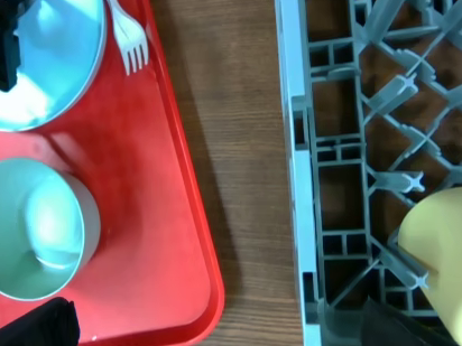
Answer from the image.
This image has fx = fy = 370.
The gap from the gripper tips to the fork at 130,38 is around 27.9 centimeters.
